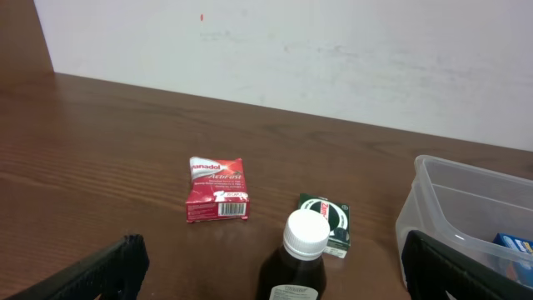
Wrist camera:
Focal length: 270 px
(1) Is it the blue box at (519, 270) or the white cap at (306, 234) that is farther from the gripper's fingertips?
Solution: The blue box
(2) Identify which of the bottle and the green Zam-Buk box at (334, 211) is closer to the gripper's fingertips.
Solution: The bottle
